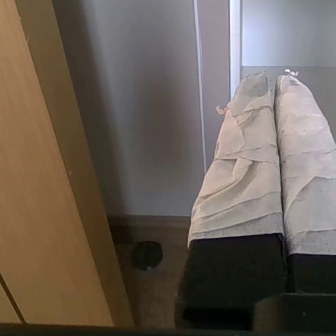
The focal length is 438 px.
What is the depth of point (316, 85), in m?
1.259
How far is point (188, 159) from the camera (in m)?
0.790
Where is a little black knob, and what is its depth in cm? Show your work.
Pixel: (147, 256)
Opposite edges: (130, 255), (163, 255)
Size in the image = 163 - 130 = 33 px
Physical size ≈ 6.7 cm
Depth = focal length × physical size / size in the image = 438 × 6.7 / 33 = 88.9 cm
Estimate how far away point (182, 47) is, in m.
0.642
